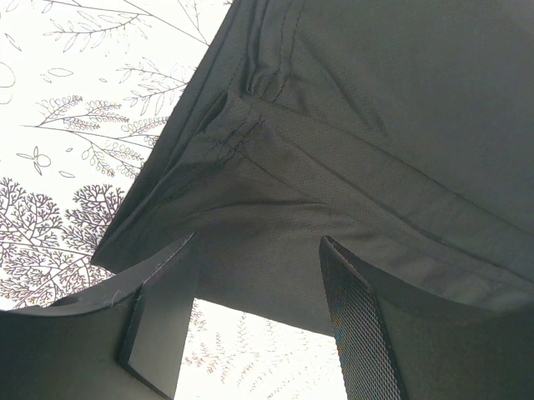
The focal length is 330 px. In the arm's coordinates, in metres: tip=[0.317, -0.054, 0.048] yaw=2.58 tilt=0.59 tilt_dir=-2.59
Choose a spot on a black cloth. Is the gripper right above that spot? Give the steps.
Black cloth: pixel (365, 124)
Going straight down, the gripper lands at: (241, 215)
Offset right in the image ≈ 0.070 m
Offset up in the image ≈ 0.047 m
Image right, in the arm's axes = (cos(yaw), sin(yaw)) = (cos(2.58), sin(2.58)) = (-0.846, 0.533)
Image up, in the arm's axes = (-sin(yaw), cos(yaw)) = (-0.533, -0.846)
Move = offset right · image right + offset up · image up = 0.070 · (-0.846, 0.533) + 0.047 · (-0.533, -0.846) = (-0.084, -0.002) m
Target = tip + move = (0.317, -0.054) + (-0.084, -0.002) = (0.233, -0.056) m
Length of the move = √((-0.084)² + (-0.002)²) = 0.084 m
Lined up (within 0.02 m)? 0.084 ≥ 0.02, so no
